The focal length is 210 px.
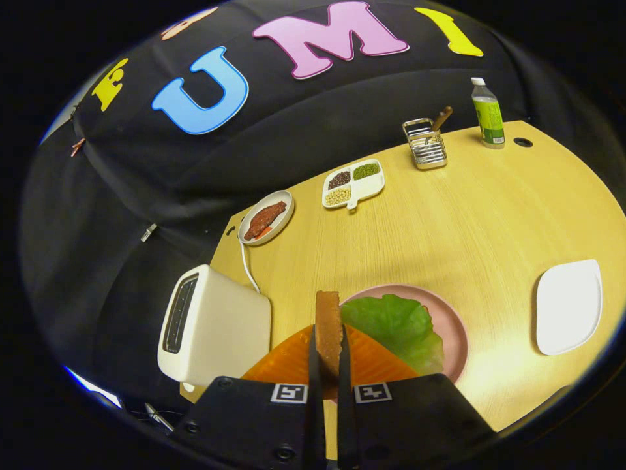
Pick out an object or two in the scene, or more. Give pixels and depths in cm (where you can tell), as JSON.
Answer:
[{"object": "leafy greens", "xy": [394, 326]}, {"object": "bread slice", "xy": [328, 326], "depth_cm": 11.9}, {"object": "pink plate", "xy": [453, 329], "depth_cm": 18.0}]

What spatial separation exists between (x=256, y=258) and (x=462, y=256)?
43.3 centimetres

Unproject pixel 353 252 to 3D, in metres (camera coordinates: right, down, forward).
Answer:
(0.069, 0.035, 0.361)

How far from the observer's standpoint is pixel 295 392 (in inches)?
2.39

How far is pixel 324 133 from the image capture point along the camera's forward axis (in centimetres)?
55.9

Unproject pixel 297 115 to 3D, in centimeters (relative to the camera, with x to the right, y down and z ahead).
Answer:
(-5.3, -38.7, 51.8)

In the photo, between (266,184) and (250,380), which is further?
(266,184)

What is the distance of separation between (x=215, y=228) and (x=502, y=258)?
98.4cm

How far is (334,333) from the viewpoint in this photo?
0.115 m

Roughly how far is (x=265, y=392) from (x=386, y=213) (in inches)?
14.92

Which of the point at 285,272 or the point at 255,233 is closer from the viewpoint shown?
the point at 285,272

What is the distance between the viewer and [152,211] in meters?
0.753

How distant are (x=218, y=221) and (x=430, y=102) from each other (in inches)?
36.73

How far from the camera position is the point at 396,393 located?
55 millimetres

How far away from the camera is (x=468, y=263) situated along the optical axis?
0.233m

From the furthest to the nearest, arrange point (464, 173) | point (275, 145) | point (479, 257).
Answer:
point (275, 145)
point (464, 173)
point (479, 257)

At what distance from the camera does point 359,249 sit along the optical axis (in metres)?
0.360

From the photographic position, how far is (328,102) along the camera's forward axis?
18.89 inches
